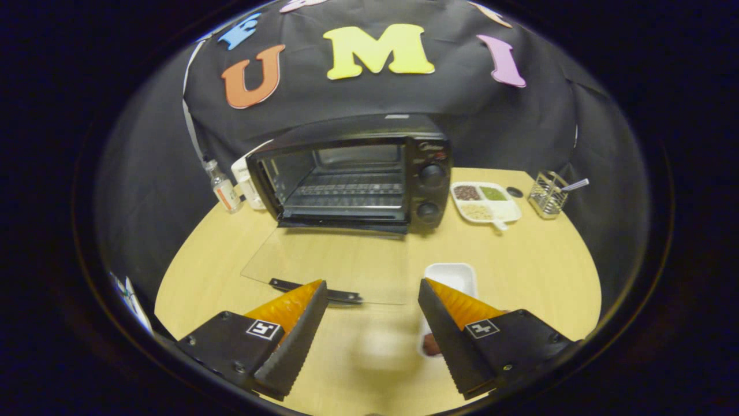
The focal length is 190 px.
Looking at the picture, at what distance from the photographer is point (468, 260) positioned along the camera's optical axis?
11.17 inches

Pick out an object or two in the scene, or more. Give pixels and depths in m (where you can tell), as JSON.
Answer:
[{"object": "wire mesh holder", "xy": [547, 196]}, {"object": "white rectangular foam tray", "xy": [453, 276], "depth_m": 0.235}, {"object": "black toaster oven", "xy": [369, 176], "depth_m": 0.467}, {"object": "small clear bottle", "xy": [223, 188]}, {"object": "round pale wooden table", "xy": [536, 271]}]

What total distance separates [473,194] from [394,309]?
35.4 centimetres

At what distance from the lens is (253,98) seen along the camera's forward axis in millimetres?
466

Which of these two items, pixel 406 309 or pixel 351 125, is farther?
pixel 351 125

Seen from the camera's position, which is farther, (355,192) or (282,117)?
(282,117)

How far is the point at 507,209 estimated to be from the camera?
1.175 feet

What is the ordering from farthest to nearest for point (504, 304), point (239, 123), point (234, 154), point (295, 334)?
point (234, 154)
point (239, 123)
point (504, 304)
point (295, 334)

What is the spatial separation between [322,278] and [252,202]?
1.093 feet

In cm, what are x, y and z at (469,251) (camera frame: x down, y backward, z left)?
(8.4, -30.0, -17.1)

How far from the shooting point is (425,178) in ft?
0.818

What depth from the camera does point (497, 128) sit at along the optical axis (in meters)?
0.519

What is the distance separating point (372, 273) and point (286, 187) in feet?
0.901

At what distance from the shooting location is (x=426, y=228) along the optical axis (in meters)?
0.359

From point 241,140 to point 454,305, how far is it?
0.876 metres

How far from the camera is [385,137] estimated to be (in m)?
0.231

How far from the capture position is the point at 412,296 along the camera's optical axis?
243mm

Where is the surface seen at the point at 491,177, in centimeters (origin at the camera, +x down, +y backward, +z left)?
(-11.9, -49.4, -36.6)
